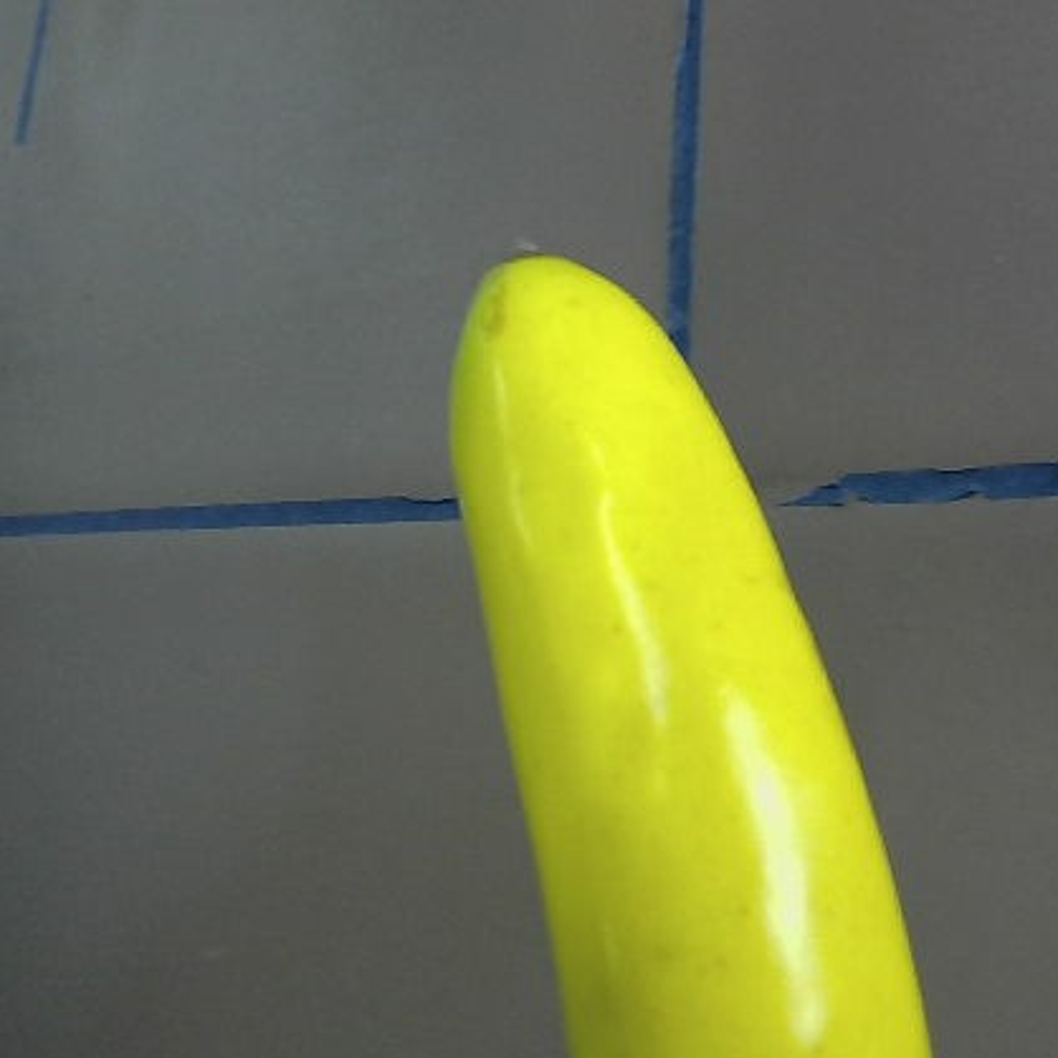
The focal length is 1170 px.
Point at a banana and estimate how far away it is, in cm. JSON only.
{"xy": [715, 879], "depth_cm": 12.4}
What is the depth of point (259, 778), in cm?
45.1
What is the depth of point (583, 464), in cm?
14.7
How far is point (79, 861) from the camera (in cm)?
49.1
